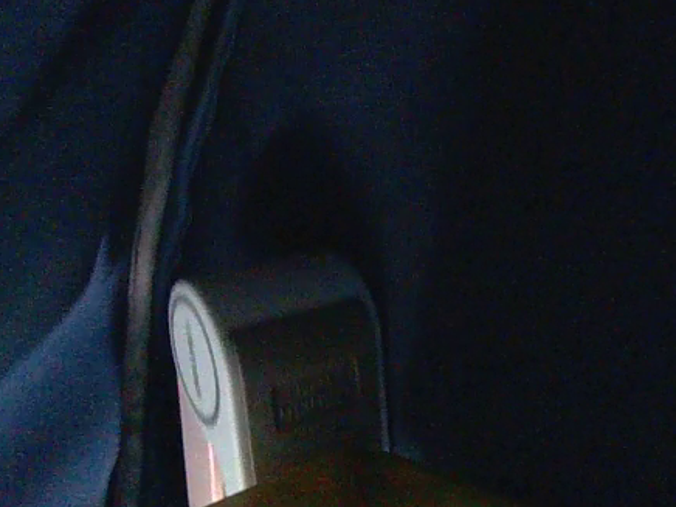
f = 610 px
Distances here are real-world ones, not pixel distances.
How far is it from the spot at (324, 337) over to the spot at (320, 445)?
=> Approximately 0.7 in.
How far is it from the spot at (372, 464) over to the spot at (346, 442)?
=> Approximately 1.0 in.
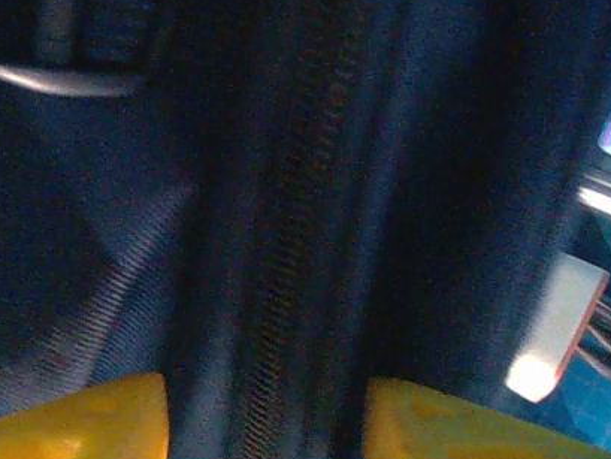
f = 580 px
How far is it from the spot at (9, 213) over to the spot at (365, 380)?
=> Approximately 2.7 in.
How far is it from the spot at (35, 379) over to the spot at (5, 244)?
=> Approximately 1.2 in.
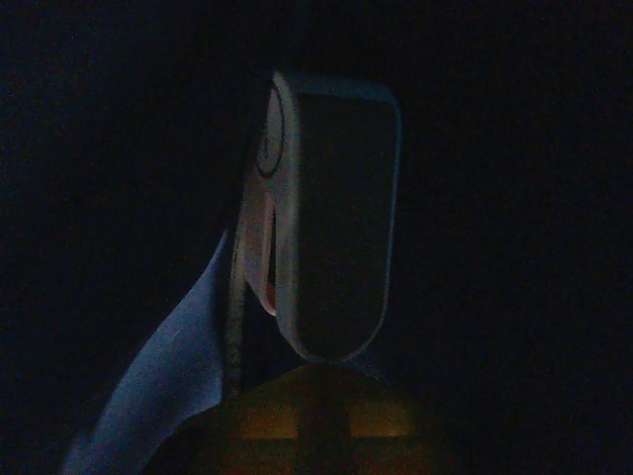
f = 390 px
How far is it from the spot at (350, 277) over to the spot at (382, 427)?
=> Approximately 1.6 in.
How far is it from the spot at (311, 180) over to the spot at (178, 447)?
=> Approximately 2.4 in.
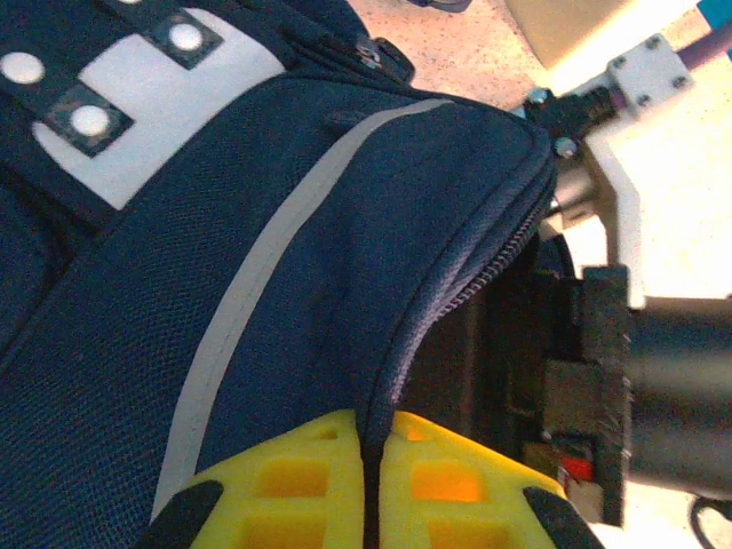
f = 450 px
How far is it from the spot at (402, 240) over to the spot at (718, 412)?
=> Approximately 3.6 in.
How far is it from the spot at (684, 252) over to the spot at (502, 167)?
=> Approximately 15.1 in.
